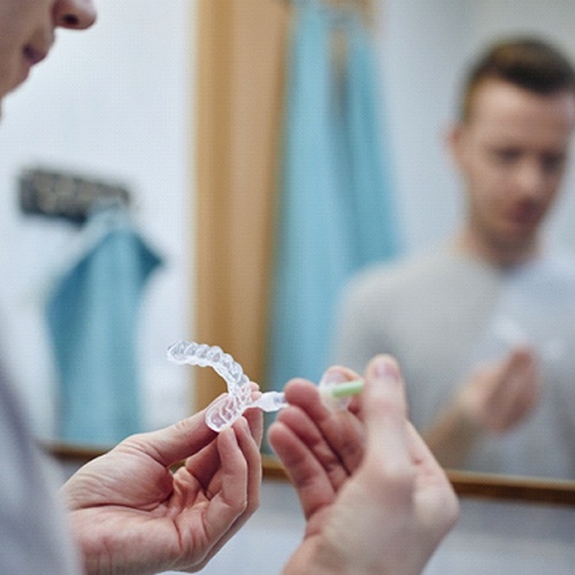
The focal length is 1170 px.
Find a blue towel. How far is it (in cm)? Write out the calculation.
Location: (101, 331)
Edge pixels: (92, 442), (113, 207)
Span in the image = √((113 - 92)² + (442 - 207)²) = 236 px
Physical span ≈ 48.0 cm
Distance = focal length × physical span / span in the image = 1170 × 48.0 / 236 = 238.0 cm
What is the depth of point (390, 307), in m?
2.333
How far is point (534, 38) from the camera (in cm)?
223.3
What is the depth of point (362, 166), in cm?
232.0
